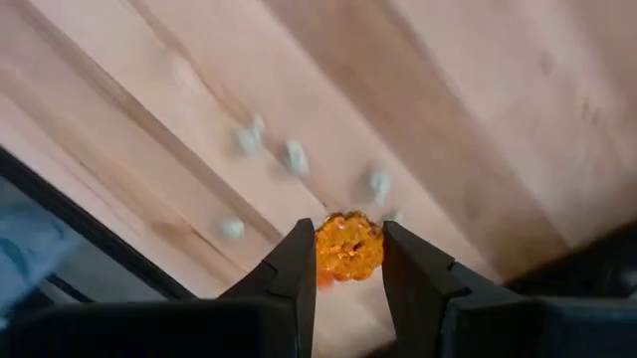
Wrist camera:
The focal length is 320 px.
<question>What depth does the camera see the surface at [7, 110] at (cm)? Just the number.</question>
<answer>18.8</answer>
<question>In this picture, how far from the camera is the small orange trinket at [347, 248] (cm)? Just the number.</question>
<answer>10.0</answer>
<question>Determine whether the surface at [372, 282] or the surface at [113, 66] is closer to the camera.</question>
<answer>surface at [113, 66]</answer>
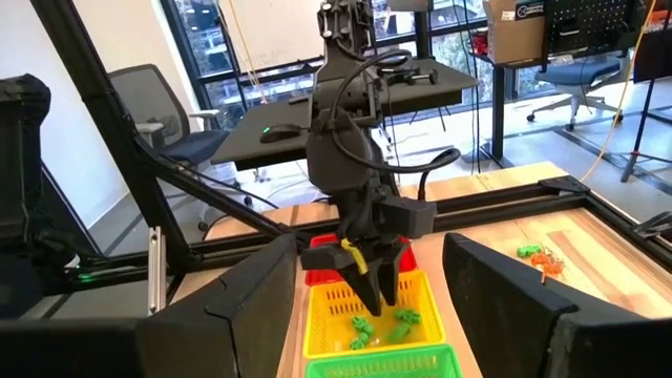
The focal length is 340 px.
<question>What depth does the camera see the yellow tray at [328, 315] at (cm)? Just the number.</question>
<answer>46.1</answer>
<question>In this picture, how far from the camera is the surface at [356, 207] (cm)? Just the number.</question>
<answer>36.1</answer>
<question>Determine whether the surface at [364, 167] or the surface at [156, 32] is closer to the camera.</question>
<answer>surface at [364, 167]</answer>
